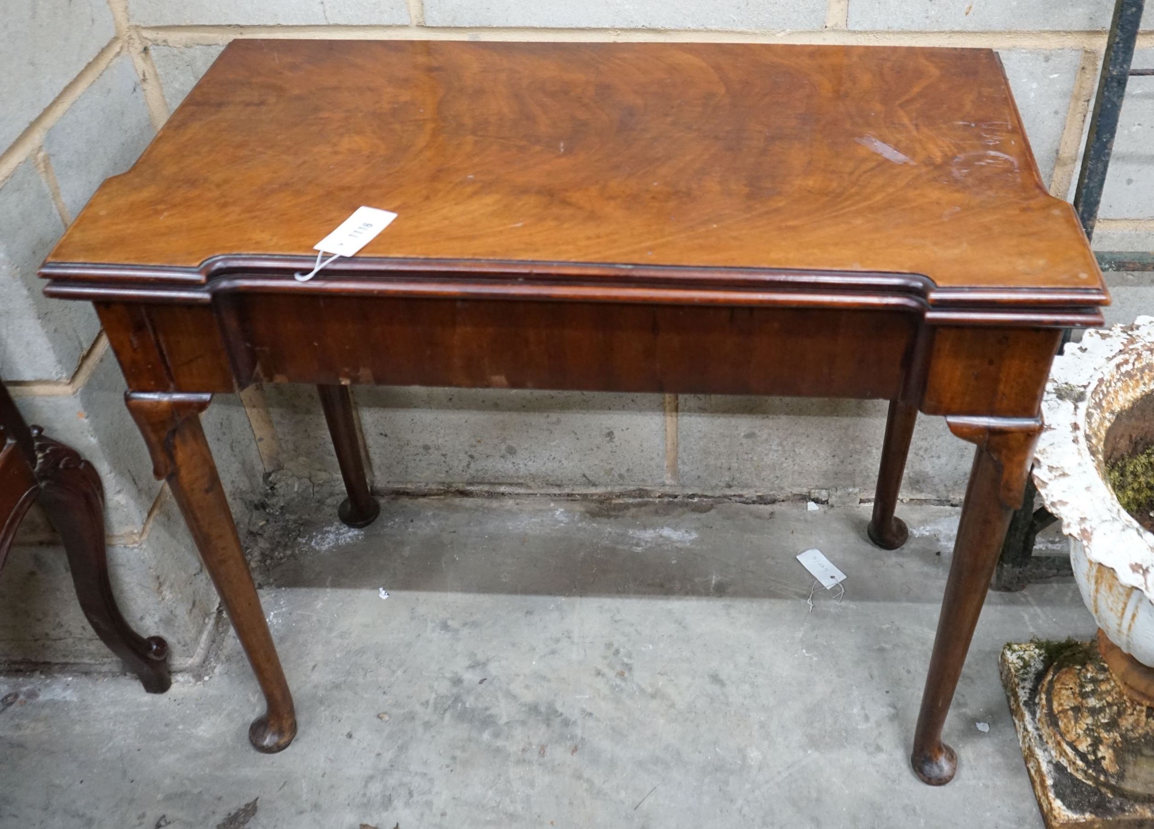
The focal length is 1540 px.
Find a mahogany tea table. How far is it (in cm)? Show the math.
Pixel: (591, 258)
Opposite edges: (58, 250), (1100, 275)
Apparent size = sqrt((1100 - 58)^2 + (275 - 250)^2) = 1042 px
True size: about 85.5 cm
Distance from the camera = focal length * true size / apparent size = 1540 * 85.5 / 1042 = 126.4 cm
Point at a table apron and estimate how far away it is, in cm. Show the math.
Pixel: (581, 348)
Opposite edges: (109, 334), (1044, 362)
Apparent size = sqrt((1044 - 109)^2 + (362 - 334)^2) = 935 px
True size: about 75.2 cm
Distance from the camera = focal length * true size / apparent size = 1540 * 75.2 / 935 = 123.9 cm
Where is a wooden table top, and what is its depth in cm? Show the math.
Pixel: (601, 161)
Opposite edges: (117, 178), (1070, 210)
Apparent size = sqrt((1070 - 117)^2 + (210 - 178)^2) = 954 px
True size: about 81.9 cm
Distance from the camera = focal length * true size / apparent size = 1540 * 81.9 / 954 = 132.2 cm
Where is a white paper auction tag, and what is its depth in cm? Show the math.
Pixel: (356, 232)
Opposite edges: (313, 249), (391, 212)
Apparent size = sqrt((391 - 313)^2 + (249 - 212)^2) = 86 px
True size: about 6.9 cm
Distance from the camera = focal length * true size / apparent size = 1540 * 6.9 / 86 = 123.6 cm
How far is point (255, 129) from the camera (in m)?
1.40
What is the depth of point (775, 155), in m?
1.32
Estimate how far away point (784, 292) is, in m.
1.17
